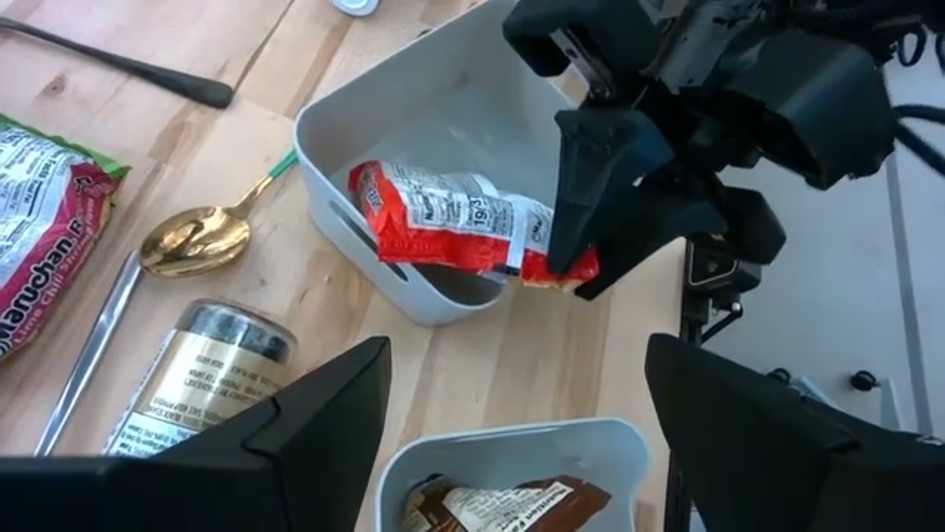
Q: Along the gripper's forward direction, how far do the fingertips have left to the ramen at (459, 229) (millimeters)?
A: The along-axis distance from the fingertips to the ramen at (459, 229) works out to 114 mm.
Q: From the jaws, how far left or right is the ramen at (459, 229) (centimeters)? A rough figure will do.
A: The off-center distance of the ramen at (459, 229) from the gripper centerline is 2 cm left.
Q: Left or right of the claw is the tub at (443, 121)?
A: To reach the tub at (443, 121), the hand has to go left.
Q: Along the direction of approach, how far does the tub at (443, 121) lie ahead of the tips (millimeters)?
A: The gripper's remaining advance to be level with the tub at (443, 121) is 278 mm.
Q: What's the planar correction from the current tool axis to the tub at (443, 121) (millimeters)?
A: The in-plane displacement from the gripper axis to the tub at (443, 121) amounts to 36 mm left and 38 mm up.
